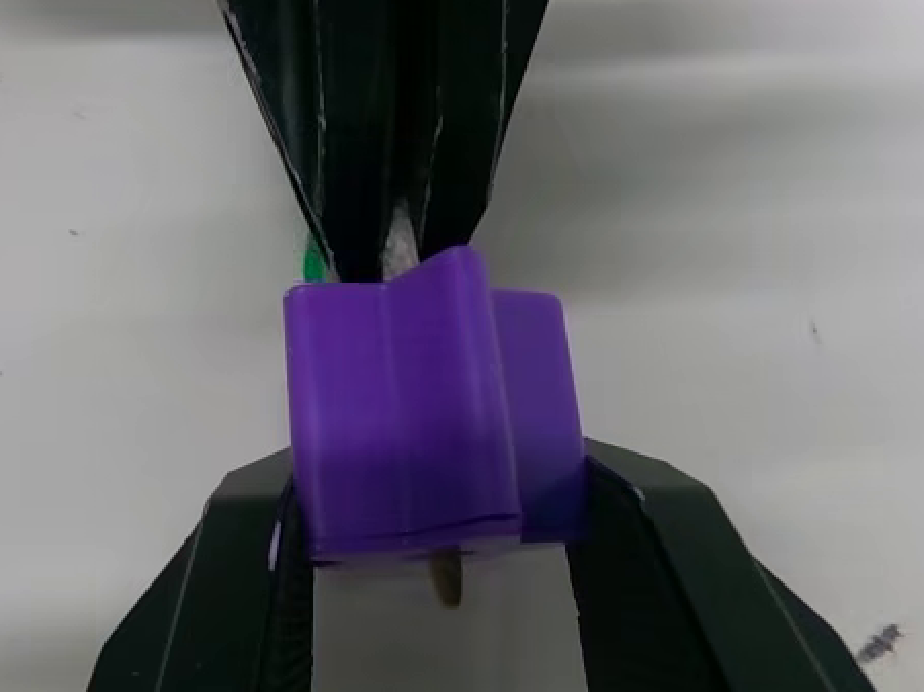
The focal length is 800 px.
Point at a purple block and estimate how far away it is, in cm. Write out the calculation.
Position in the image: (433, 402)
Endpoints: (417, 269), (447, 546)
Size in pixels = sqrt((447 - 417)^2 + (546 - 269)^2) = 279 px
Actual size: about 2.8 cm
Distance from the camera = focal length * actual size / size in pixels = 800 * 2.8 / 279 = 8.0 cm
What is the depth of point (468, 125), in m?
0.083
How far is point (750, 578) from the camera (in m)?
0.066
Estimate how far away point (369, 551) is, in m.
0.077
